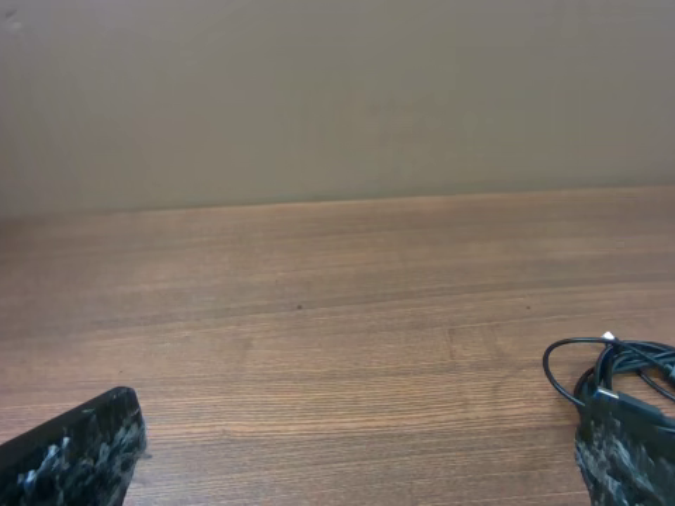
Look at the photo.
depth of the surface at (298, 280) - 46cm
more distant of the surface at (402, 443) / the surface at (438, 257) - the surface at (438, 257)
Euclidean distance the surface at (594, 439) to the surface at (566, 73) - 58cm
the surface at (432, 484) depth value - 26cm
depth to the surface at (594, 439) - 9cm
